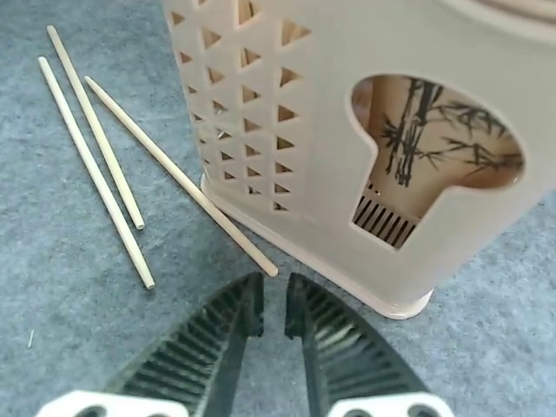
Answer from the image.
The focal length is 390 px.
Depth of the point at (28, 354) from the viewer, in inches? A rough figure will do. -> 7 inches
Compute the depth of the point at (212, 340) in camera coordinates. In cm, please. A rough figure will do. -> 10 centimetres
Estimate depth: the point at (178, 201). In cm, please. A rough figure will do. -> 22 centimetres
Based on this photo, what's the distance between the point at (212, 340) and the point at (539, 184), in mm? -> 91 millimetres
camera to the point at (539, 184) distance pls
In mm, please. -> 99 millimetres
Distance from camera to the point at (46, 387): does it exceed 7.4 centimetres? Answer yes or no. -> yes
